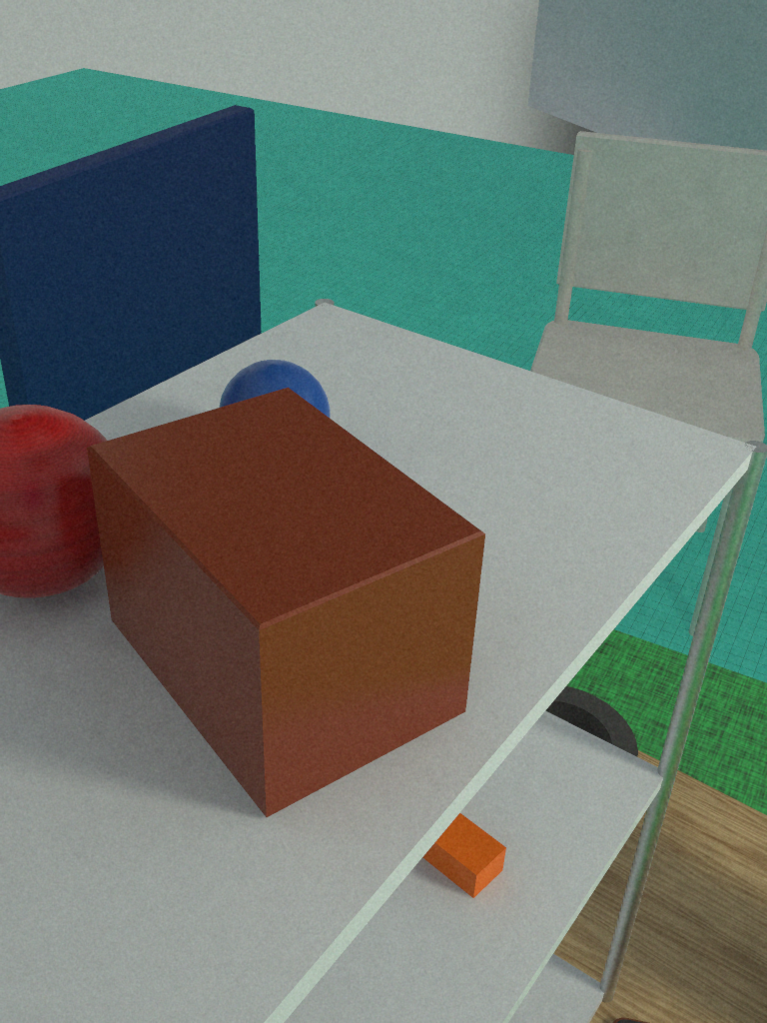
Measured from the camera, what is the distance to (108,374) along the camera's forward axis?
1660mm

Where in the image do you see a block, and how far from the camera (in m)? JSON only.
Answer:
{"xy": [467, 855], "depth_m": 0.450}

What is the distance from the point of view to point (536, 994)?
61.4 cm

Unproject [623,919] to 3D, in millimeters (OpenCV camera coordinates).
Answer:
(132, 223, 576)

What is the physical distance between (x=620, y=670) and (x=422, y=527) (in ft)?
2.120

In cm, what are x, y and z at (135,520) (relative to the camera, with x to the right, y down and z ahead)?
(-6.2, 0.2, 26.3)

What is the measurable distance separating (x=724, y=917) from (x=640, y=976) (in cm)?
7.5

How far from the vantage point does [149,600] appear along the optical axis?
274mm

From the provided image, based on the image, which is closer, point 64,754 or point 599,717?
point 64,754

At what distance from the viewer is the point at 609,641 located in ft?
2.907

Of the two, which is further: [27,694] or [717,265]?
[717,265]

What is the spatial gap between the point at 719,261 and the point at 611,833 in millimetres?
1820

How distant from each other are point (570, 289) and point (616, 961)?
5.802 ft

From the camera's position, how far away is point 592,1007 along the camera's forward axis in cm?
60.8

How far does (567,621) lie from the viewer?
1.044ft

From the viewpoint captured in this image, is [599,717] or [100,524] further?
[599,717]

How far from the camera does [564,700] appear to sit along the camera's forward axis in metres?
0.758

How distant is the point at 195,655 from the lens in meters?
0.258
